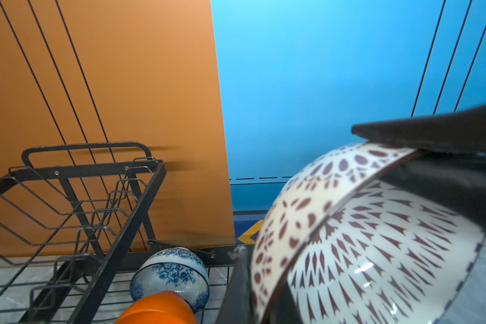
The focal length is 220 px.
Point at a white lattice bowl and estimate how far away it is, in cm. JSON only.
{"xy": [384, 251], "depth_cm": 12.6}
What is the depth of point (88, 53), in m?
0.317
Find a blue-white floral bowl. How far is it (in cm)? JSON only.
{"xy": [164, 271], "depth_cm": 36.6}
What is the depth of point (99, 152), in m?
0.386
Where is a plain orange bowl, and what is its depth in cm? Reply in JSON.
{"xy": [160, 315], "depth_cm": 27.3}
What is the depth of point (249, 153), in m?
0.395
